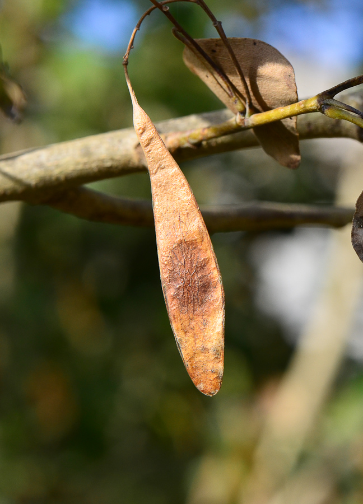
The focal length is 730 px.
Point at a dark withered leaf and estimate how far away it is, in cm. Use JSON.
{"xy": [260, 87], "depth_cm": 18.6}
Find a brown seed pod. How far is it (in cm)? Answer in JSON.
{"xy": [184, 262], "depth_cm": 16.1}
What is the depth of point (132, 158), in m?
0.23
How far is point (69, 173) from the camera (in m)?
0.23
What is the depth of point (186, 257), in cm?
16.1
